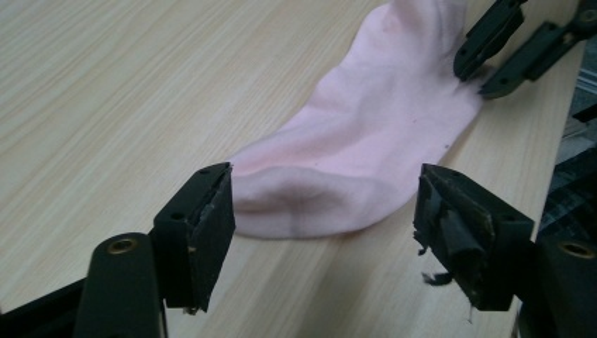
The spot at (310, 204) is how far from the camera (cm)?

12.0

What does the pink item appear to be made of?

The pink item appears to be made of soft fabric.

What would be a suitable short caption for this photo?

Pink cloth between black robotic grippers

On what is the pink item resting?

On a light wood-grain surface

